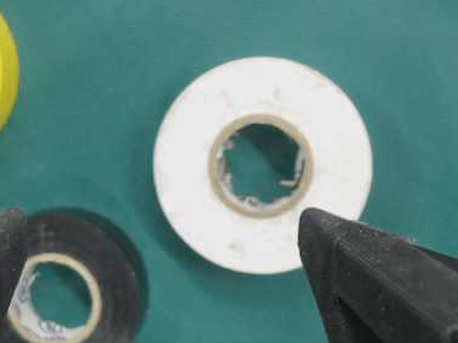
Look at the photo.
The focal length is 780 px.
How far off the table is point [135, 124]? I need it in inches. It's 0.0 inches up.
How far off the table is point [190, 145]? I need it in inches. Its height is 0.7 inches.
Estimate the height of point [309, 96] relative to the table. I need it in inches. It's 0.8 inches up.
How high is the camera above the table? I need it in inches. The camera is at 11.5 inches.
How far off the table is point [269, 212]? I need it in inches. Its height is 0.7 inches.
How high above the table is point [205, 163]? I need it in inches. Its height is 0.7 inches.
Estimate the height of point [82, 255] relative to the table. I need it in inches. Its height is 0.7 inches.
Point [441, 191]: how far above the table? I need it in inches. Its height is 0.0 inches.
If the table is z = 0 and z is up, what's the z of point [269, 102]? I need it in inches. Its height is 0.8 inches.
